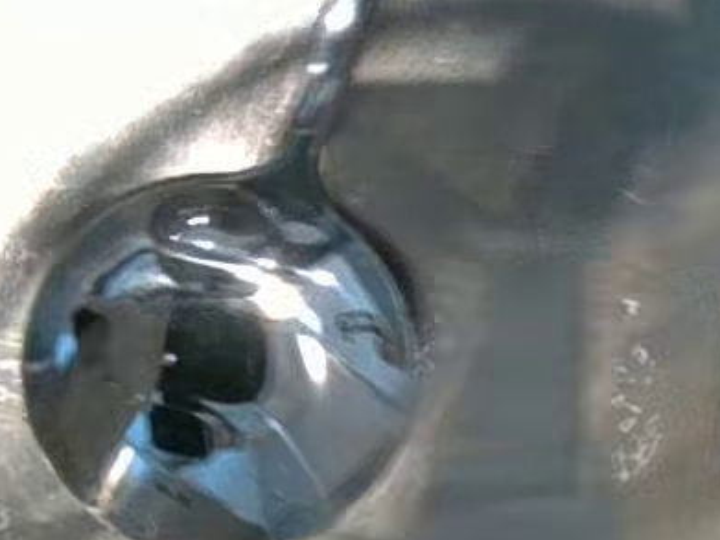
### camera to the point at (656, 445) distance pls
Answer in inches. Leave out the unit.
7.4

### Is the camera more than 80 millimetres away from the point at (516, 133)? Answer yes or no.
yes

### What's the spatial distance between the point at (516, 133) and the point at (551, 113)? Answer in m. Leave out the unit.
0.006

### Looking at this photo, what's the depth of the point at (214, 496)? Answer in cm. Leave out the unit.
17.4

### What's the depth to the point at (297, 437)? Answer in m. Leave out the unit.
0.172

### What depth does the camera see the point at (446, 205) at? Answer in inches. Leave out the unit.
6.9

